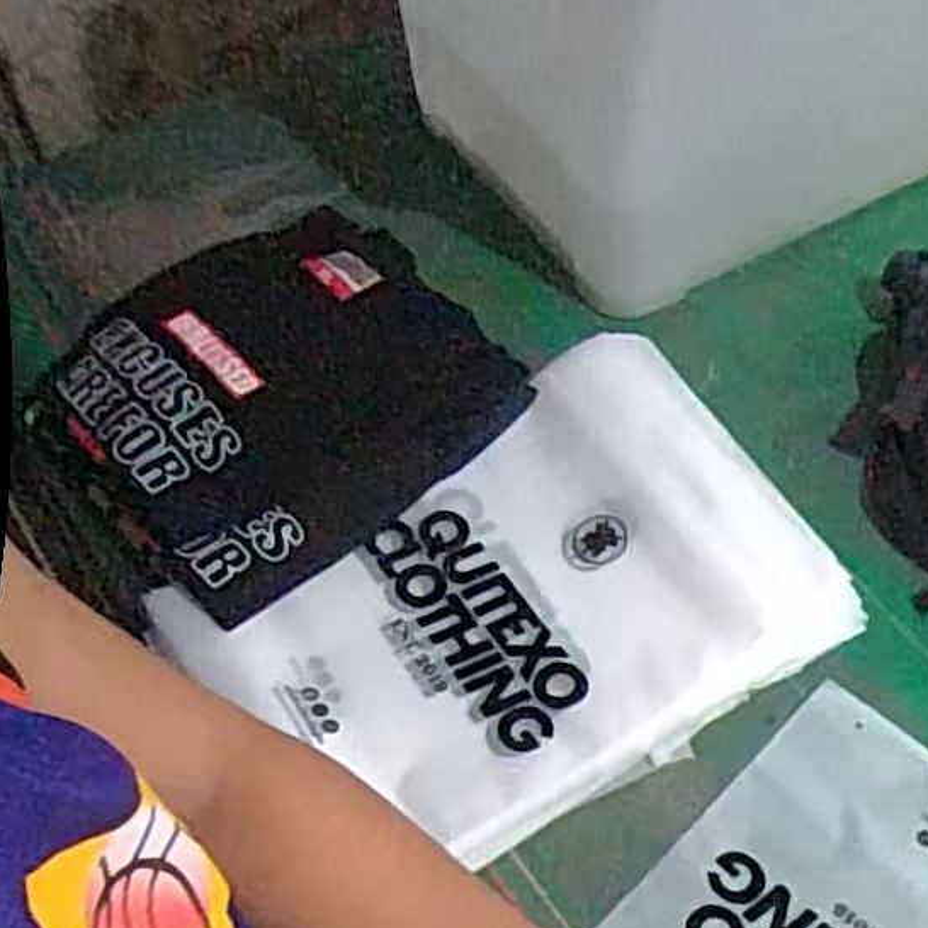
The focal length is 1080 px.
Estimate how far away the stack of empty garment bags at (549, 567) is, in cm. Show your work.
Edges: (248, 713), (732, 434)
Physical size ≈ 35.5 cm
Size in the image = √((732 - 248)² + (713 - 434)²) = 559 px
Distance from the camera = focal length × physical size / size in the image = 1080 × 35.5 / 559 = 68.6 cm
